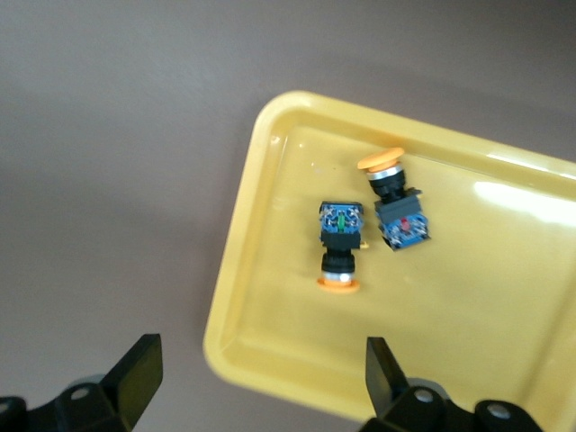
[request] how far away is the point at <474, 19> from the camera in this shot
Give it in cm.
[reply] 27.9cm
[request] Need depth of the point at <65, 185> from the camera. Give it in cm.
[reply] 33.3cm
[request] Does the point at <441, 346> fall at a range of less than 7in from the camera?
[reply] no
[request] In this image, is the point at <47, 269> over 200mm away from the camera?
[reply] yes
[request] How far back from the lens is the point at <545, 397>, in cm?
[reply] 31.6cm
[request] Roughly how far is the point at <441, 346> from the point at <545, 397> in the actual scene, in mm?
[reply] 101mm
